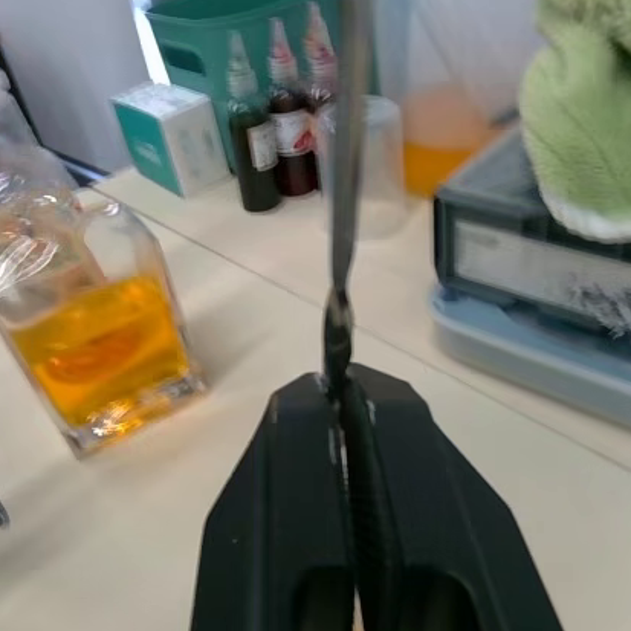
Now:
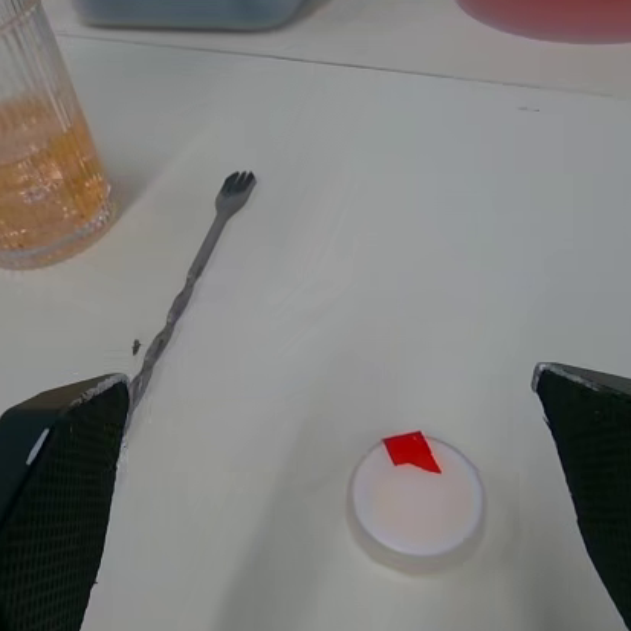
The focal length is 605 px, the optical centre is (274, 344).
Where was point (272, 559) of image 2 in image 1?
out of view
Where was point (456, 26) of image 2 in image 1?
out of view
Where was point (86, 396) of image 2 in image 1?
on the gripper
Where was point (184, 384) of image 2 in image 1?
out of view
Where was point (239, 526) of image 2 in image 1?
out of view
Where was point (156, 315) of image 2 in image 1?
out of view
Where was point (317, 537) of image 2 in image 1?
out of view
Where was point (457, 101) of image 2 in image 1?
out of view
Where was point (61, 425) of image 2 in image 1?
on the gripper
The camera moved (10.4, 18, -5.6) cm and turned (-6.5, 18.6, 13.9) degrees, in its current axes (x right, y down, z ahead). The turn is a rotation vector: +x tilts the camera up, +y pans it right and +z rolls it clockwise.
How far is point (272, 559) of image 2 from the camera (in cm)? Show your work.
In image 1: out of view, so can't triangulate
Depth ≈ 17.0 cm
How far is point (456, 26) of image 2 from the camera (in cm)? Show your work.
In image 1: out of view, so can't triangulate
Depth ≈ 37.1 cm
